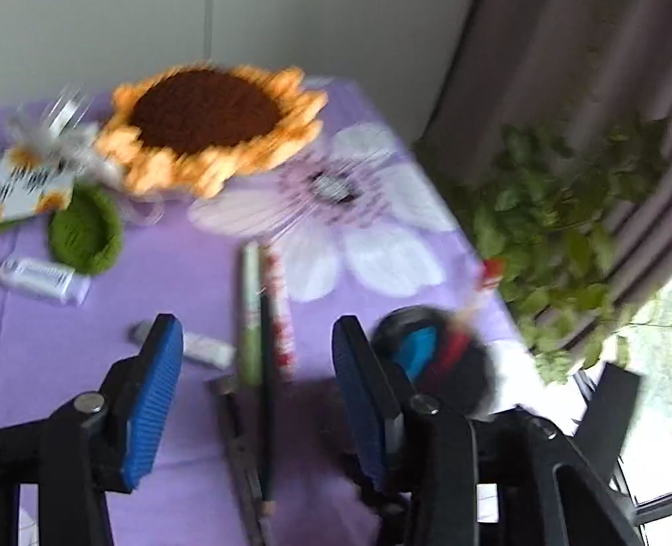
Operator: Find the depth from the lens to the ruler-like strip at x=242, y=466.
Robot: roughly 22 cm
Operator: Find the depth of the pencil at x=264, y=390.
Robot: roughly 25 cm
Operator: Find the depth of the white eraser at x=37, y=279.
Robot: roughly 24 cm
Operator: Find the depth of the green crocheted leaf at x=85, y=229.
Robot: roughly 27 cm
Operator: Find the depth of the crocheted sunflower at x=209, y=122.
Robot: roughly 29 cm
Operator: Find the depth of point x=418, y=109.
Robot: roughly 90 cm
